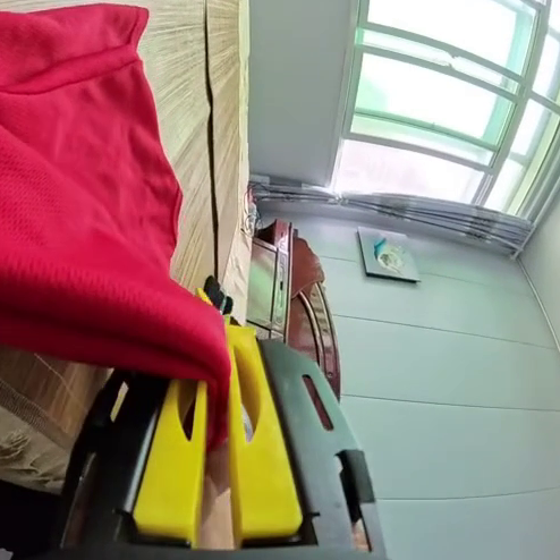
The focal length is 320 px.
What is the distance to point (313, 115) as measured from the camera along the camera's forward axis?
3.181m

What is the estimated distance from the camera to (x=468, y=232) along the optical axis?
12.837ft

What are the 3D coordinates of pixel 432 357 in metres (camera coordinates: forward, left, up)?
(2.825, -1.459, -0.670)

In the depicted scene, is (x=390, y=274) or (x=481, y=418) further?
(x=390, y=274)

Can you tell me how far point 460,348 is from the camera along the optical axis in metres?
2.922

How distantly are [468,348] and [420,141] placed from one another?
227.4 centimetres

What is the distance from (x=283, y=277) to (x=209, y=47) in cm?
212.5

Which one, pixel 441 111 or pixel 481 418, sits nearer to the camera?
pixel 481 418

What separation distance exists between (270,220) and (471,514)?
3.501 metres

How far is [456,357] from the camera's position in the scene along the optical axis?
284.4cm

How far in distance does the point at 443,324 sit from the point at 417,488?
1661mm

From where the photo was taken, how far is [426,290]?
341.0 centimetres

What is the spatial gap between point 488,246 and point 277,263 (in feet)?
10.032

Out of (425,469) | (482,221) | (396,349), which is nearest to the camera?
(425,469)

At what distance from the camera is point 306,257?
3.336m

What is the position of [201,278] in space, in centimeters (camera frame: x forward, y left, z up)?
(122.2, 30.4, 1.1)

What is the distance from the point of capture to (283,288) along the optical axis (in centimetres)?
277.6

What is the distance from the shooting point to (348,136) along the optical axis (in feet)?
11.203

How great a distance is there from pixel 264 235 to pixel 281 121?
4.060 feet

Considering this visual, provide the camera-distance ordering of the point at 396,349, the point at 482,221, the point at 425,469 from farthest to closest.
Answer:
the point at 482,221 → the point at 396,349 → the point at 425,469

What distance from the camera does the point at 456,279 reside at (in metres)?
3.590

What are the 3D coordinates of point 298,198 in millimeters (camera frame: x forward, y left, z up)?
(3802, -237, 959)
